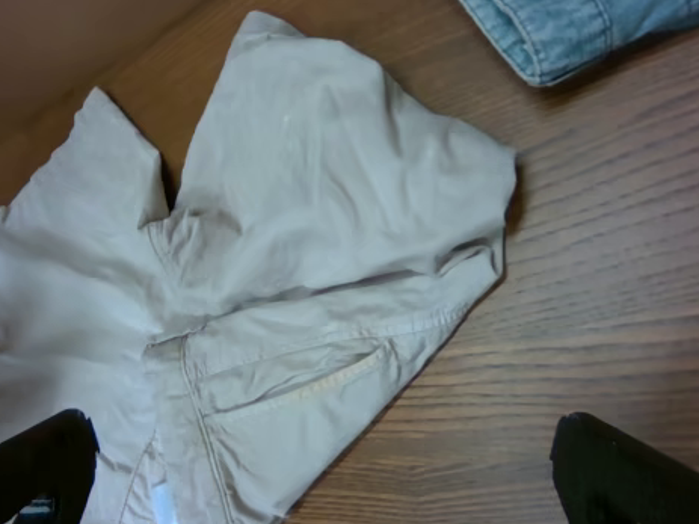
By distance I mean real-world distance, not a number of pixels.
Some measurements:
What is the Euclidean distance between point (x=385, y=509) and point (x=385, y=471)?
Best guess: 2.5 cm.
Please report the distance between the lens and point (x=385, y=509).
It's 33.7 cm away.
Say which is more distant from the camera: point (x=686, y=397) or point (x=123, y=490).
Point (x=123, y=490) is further.
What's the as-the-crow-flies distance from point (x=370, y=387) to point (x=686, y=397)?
17.5 cm
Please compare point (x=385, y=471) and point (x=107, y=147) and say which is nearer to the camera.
Point (x=385, y=471) is nearer the lens.
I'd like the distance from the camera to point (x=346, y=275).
Estimated at 33.7 cm.
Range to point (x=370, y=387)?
It's about 32.6 cm away.
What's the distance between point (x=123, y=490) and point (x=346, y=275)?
approx 31.9 cm
